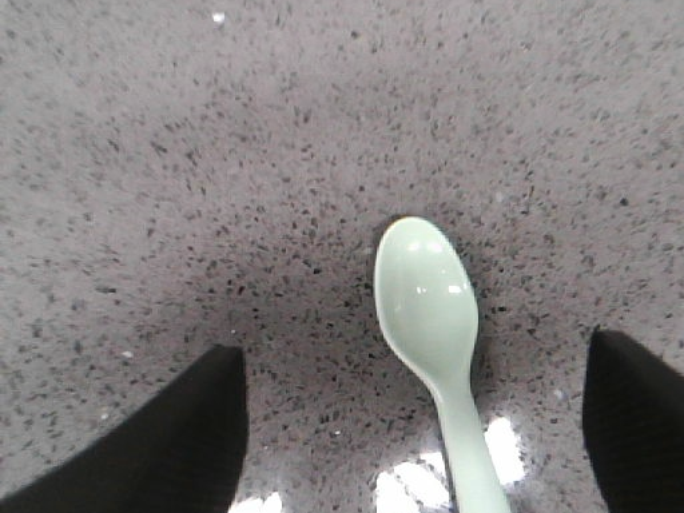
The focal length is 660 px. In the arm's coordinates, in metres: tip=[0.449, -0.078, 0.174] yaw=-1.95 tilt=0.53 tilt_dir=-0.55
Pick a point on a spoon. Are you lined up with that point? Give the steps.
Spoon: at (422, 290)
Spot straight below the gripper: (371, 348)
Error right in the picture ≈ 0.016 m
Error up in the picture ≈ 0.019 m
Picture right, in the arm's axes = (cos(yaw), sin(yaw)) = (cos(-1.95), sin(-1.95)) = (-0.370, -0.929)
Picture up, in the arm's axes = (-sin(yaw), cos(yaw)) = (0.929, -0.370)
Move = error right × picture right + error up × picture up = 0.016 × (-0.370, -0.929) + 0.019 × (0.929, -0.370) = (0.012, -0.022) m
Target = tip + move = (0.449, -0.078) + (0.012, -0.022) = (0.461, -0.100) m
Distance to move = √(0.012² + (-0.022)²) = 0.025 m
Lined up (within 0.02 m)? 0.025 ≥ 0.02, so no
